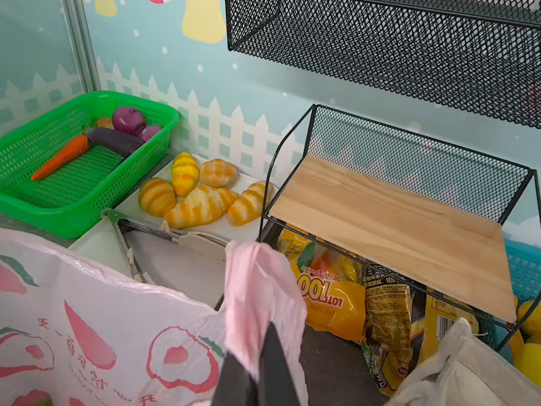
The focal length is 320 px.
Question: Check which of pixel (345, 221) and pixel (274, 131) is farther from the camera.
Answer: Pixel (274, 131).

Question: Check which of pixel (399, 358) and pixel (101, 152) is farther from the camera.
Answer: Pixel (101, 152).

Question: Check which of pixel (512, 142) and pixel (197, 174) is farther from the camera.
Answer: Pixel (197, 174).

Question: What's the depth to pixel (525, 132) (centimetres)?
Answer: 46 cm.

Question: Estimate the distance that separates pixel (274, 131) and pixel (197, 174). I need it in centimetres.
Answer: 19 cm.

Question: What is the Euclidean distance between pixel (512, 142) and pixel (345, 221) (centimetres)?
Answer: 28 cm.

